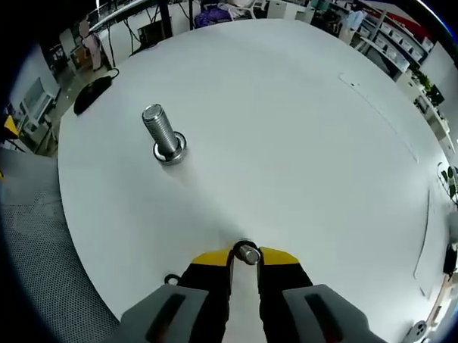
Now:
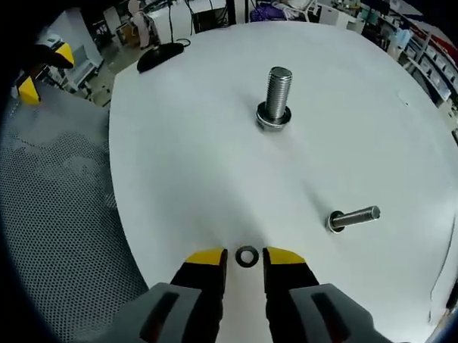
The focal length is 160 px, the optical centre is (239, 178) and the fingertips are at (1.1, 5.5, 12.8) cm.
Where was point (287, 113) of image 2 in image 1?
[179, 143]
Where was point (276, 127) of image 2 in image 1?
[177, 159]
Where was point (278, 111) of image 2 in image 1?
[171, 145]
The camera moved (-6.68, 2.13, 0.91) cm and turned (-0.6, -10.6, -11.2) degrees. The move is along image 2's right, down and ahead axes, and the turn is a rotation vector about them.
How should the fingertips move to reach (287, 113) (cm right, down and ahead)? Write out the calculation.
Same point in image 1: (179, 143)
Lens distortion: too large to triangulate
Estimated depth ~ 14.7 cm
Right of the camera ~ 4.9 cm
Down from the camera ~ -6.6 cm
From the fingertips = (right, down, depth) - fingertips = (4.9, -6.6, 14.7) - (1.1, 5.5, 12.8) = (3.8, -12.1, 1.9) cm
Would closing now pinch that exact spot? no
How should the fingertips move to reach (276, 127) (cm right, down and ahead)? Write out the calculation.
Same point in image 1: (177, 159)
Lens distortion: too large to triangulate
Estimated depth ~ 14.8 cm
Right of the camera ~ 3.7 cm
Down from the camera ~ -5.0 cm
From the fingertips = (right, down, depth) - fingertips = (3.7, -5.0, 14.8) - (1.1, 5.5, 12.8) = (2.6, -10.5, 2.0) cm
Would closing now pinch that exact spot? no
